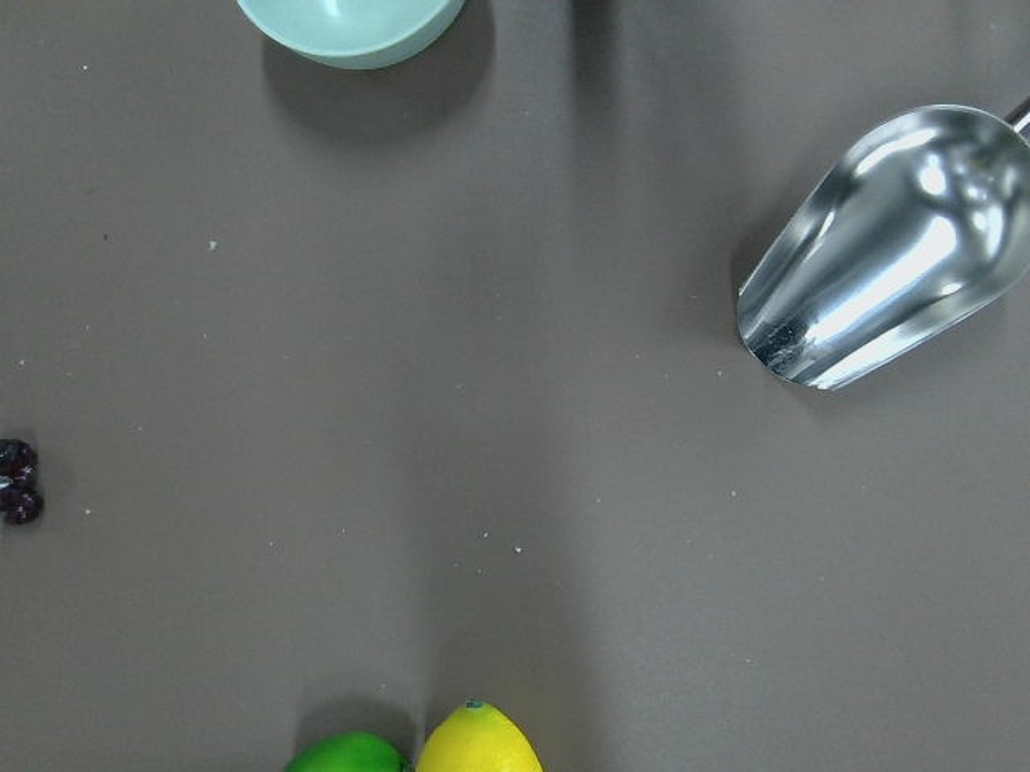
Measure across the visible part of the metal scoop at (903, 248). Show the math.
Actual span ≈ 9.9 cm
Opposite edges: (843, 153), (952, 326)
Span in the image = sqrt((952 - 843)^2 + (326 - 153)^2) = 204 px
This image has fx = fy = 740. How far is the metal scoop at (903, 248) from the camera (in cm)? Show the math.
Distance = focal length * actual span / span in the image = 740 * 9.9 / 204 = 35.9 cm
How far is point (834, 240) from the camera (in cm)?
36.6
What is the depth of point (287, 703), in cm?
41.9
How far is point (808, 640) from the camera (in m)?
0.385
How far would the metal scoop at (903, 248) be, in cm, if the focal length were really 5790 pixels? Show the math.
Distance = focal length * actual span / span in the image = 5790 * 9.9 / 204 = 281.0 cm
